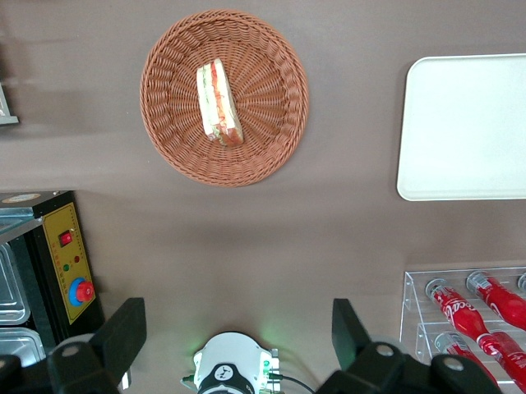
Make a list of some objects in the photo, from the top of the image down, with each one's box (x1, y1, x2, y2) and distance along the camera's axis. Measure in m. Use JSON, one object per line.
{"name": "brown wicker basket", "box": [141, 10, 308, 186], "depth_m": 0.578}
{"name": "white tray", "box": [397, 54, 526, 200], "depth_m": 0.600}
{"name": "wrapped sandwich", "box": [196, 58, 243, 147], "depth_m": 0.514}
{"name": "black and yellow machine", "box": [0, 191, 104, 353], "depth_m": 0.567}
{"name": "clear plastic container", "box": [400, 266, 526, 394], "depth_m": 0.701}
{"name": "red soda bottle", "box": [466, 271, 526, 330], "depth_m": 0.553}
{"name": "red soda bottle", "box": [426, 279, 489, 342], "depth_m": 0.569}
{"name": "clear plastic container", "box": [0, 328, 45, 367], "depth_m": 0.598}
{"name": "red soda bottle", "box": [435, 332, 498, 386], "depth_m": 0.632}
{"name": "red soda bottle", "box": [478, 332, 526, 393], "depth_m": 0.505}

